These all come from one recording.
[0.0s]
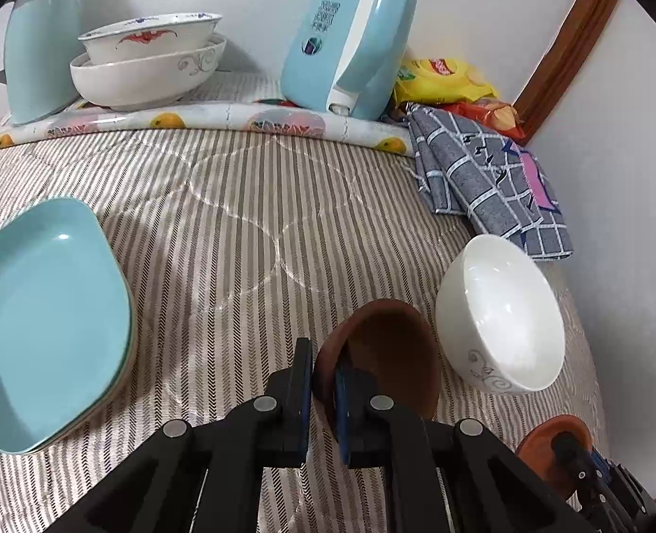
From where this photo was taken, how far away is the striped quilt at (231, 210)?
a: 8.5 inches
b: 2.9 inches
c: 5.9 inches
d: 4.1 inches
a
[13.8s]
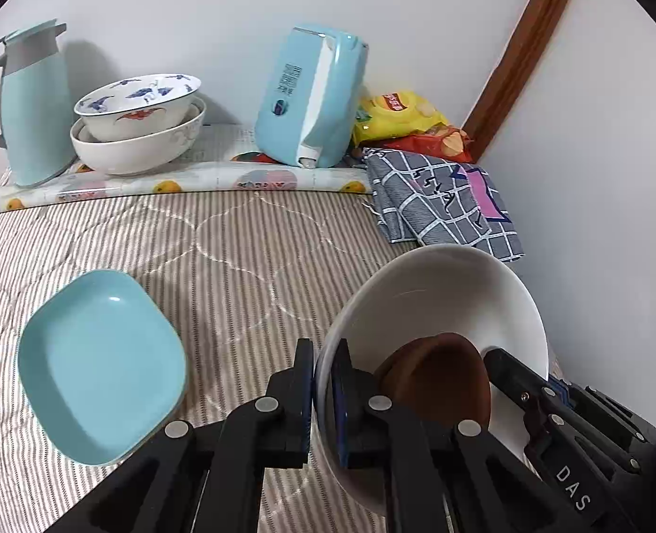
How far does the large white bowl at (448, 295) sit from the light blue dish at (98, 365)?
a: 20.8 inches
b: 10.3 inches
b
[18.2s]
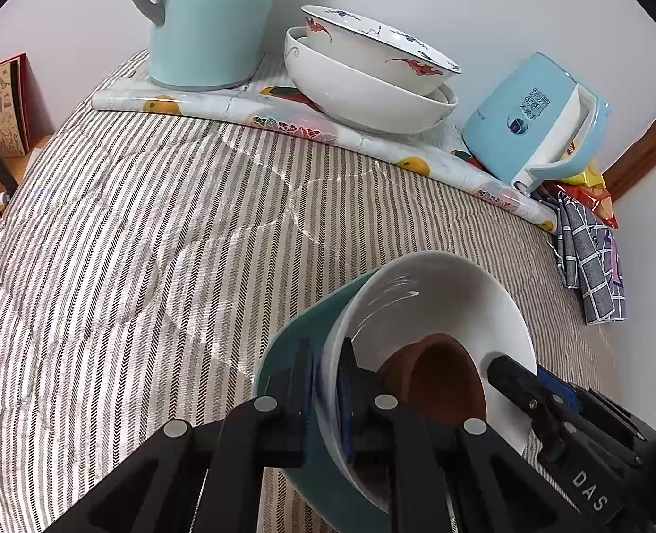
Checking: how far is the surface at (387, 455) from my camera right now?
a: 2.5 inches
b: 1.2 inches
a
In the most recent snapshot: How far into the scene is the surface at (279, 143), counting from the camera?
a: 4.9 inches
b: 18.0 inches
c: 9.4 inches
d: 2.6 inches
c
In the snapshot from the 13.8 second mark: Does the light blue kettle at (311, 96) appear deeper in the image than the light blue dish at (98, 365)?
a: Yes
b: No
a
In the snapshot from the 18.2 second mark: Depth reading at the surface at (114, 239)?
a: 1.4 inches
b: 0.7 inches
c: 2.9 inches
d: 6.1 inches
d
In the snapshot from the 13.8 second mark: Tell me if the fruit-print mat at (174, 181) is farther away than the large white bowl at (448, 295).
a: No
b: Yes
b
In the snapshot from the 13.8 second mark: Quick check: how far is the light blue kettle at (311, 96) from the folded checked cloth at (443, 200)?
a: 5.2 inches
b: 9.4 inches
b
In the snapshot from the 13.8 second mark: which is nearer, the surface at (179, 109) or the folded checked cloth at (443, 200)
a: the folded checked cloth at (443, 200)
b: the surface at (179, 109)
b
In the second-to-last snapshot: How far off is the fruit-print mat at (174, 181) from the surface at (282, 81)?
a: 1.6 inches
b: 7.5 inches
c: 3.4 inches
b
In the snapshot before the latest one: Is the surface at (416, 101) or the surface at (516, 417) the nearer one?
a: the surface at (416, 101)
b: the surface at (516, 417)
b
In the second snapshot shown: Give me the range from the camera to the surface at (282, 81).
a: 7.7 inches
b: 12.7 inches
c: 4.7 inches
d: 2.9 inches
b
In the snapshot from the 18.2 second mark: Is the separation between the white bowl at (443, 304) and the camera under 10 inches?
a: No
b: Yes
b
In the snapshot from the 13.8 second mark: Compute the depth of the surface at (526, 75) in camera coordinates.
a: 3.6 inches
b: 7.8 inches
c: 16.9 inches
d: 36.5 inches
c
